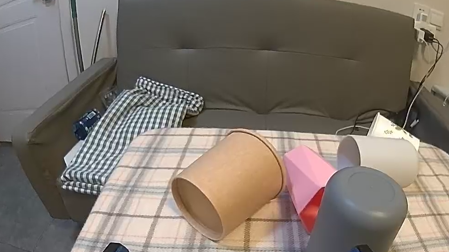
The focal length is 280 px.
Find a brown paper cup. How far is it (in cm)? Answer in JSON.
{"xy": [229, 183], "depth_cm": 25.0}
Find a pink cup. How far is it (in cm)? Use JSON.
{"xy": [305, 183], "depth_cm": 28.1}
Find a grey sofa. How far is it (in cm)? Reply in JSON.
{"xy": [261, 61], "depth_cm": 95.3}
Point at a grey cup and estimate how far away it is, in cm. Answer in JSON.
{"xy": [353, 228], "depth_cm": 18.2}
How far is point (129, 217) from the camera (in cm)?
29.8
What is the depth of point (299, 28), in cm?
89.2
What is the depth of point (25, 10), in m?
0.937
